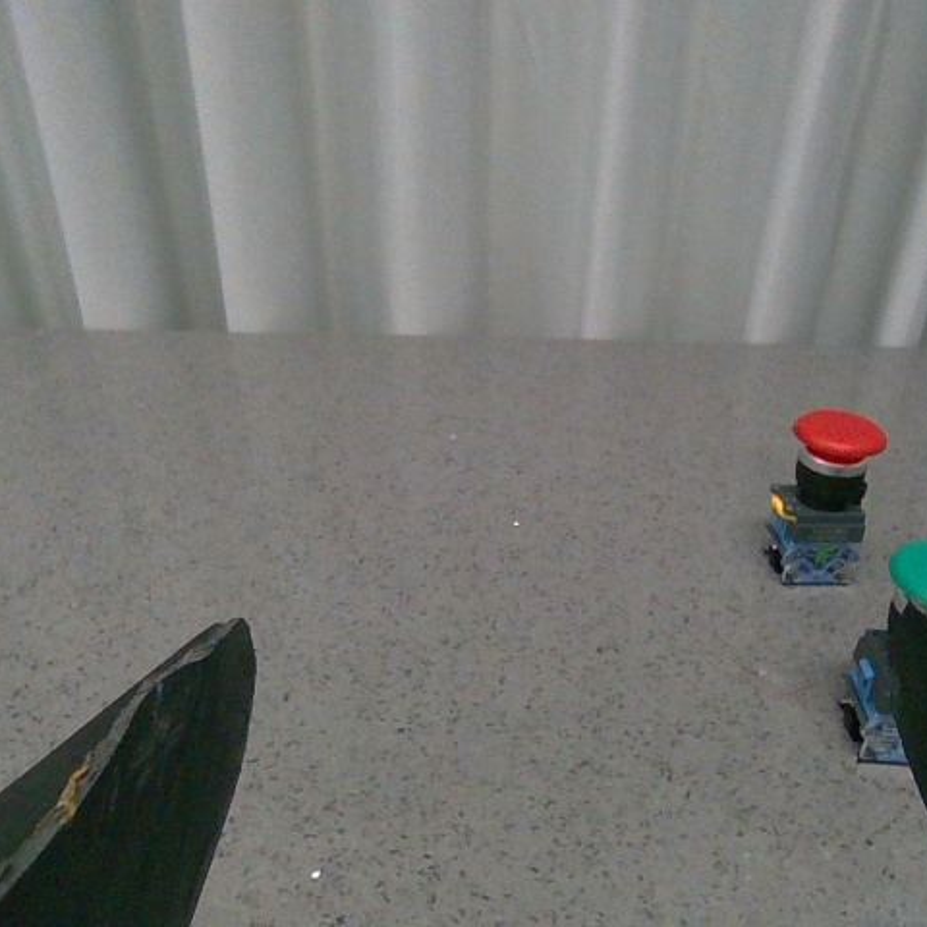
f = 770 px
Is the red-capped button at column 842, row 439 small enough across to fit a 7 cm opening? yes
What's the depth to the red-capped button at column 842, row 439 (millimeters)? 330
